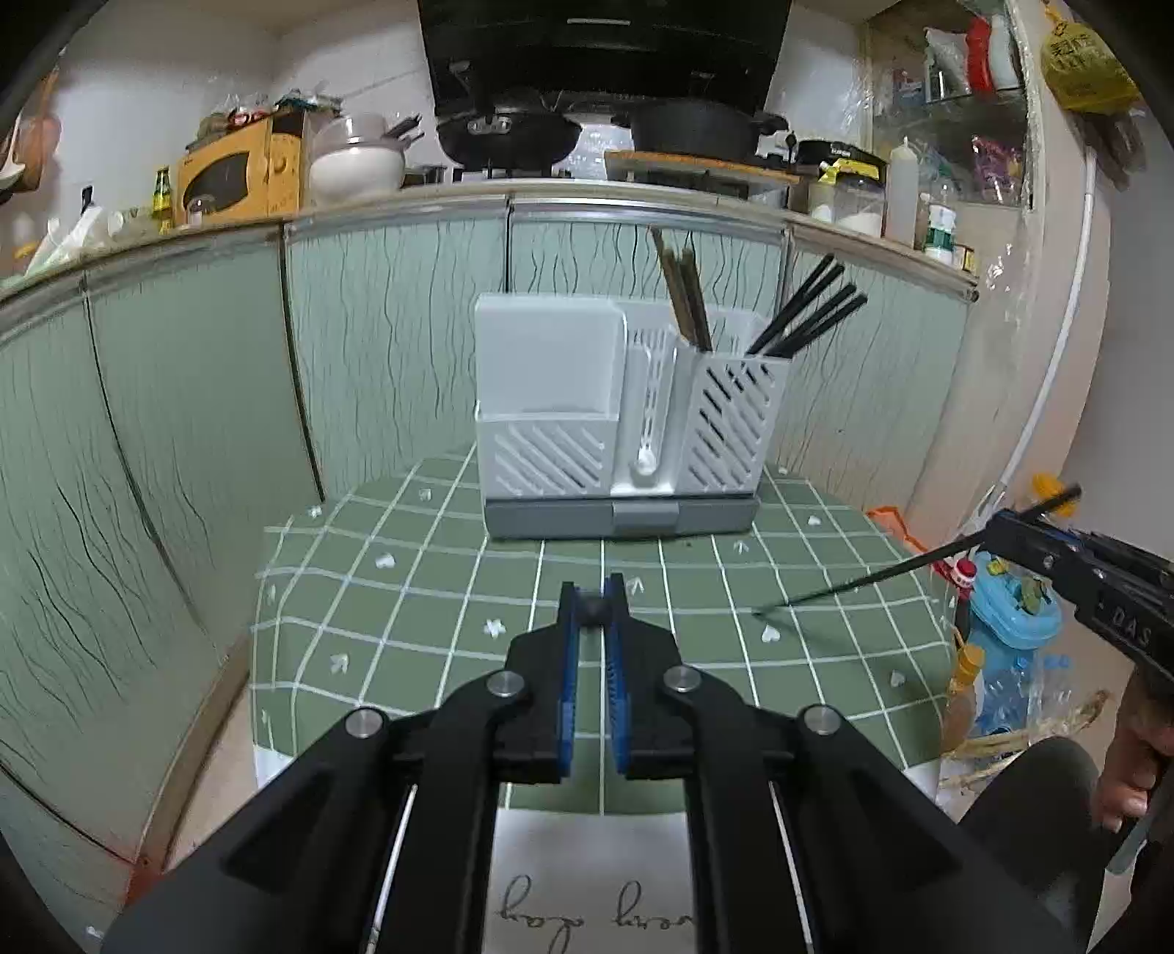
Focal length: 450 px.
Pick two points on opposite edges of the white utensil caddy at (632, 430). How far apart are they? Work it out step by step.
Actual size ≈ 19.9 cm
Edge pixels: (632, 300), (632, 536)
Size in the image = 536 − 300 = 236 px
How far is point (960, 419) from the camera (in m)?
0.681
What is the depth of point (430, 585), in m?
0.317
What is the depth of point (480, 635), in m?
0.285
